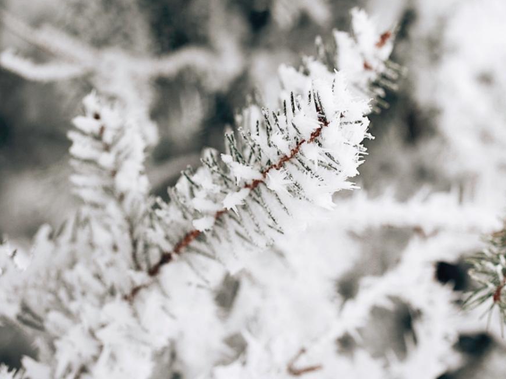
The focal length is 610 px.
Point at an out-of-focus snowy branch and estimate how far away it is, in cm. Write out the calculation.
Location: (112, 56)
Endpoints: (1, 55), (233, 69)
Size in pixels = √((233 - 1)² + (69 - 55)²) = 232 px
Physical size ≈ 16.0 cm
Depth = focal length · physical size / size in pixels = 610 · 16.0 / 232 = 42.1 cm
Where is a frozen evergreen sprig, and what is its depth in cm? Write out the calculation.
Location: (262, 178)
Endpoints: (132, 291), (367, 99)
Size in pixels = √((367 - 132)² + (291 - 99)²) = 303 px
Physical size ≈ 8.6 cm
Depth = focal length · physical size / size in pixels = 610 · 8.6 / 303 = 17.3 cm
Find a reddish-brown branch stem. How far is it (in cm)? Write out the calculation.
Location: (220, 213)
Endpoints: (125, 298), (327, 121)
Size in pixels = √((327 - 125)² + (298 - 121)²) = 269 px
Physical size ≈ 8.7 cm
Depth = focal length · physical size / size in pixels = 610 · 8.7 / 269 = 19.7 cm
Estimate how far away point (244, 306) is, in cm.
32.6
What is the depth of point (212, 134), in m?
0.512
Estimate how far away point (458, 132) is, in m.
0.585
